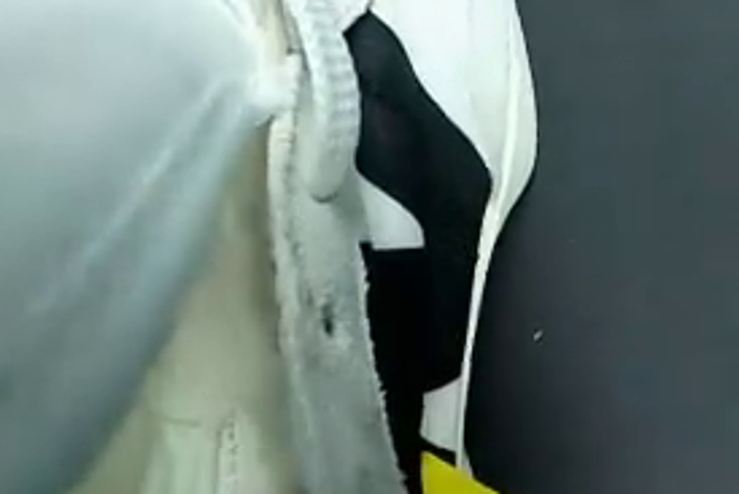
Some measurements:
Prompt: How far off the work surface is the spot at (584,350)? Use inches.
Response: 0.0

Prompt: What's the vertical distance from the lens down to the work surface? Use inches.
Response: 5.9

